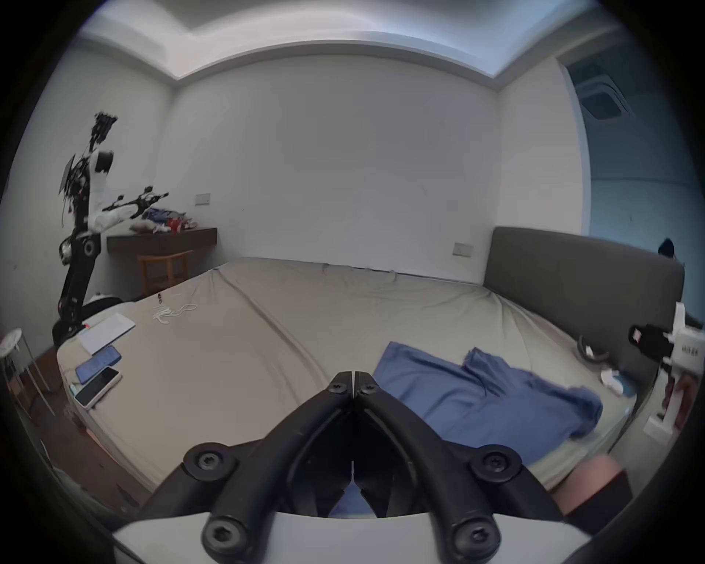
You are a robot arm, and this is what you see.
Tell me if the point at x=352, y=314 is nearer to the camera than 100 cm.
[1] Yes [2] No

[1]

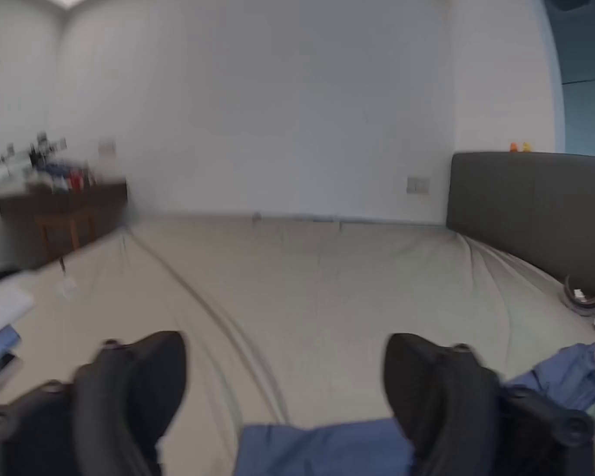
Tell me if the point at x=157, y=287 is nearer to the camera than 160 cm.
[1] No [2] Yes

[2]

